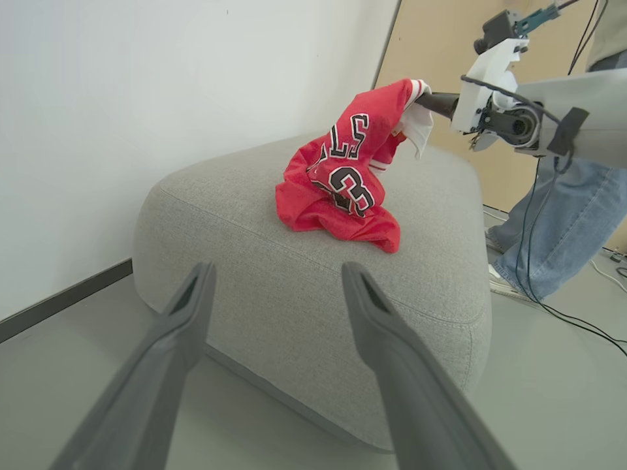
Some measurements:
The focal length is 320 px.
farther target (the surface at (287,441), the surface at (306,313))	The surface at (287,441)
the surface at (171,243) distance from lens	48.2 centimetres
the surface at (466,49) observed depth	175.3 centimetres
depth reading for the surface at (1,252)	50.2 centimetres
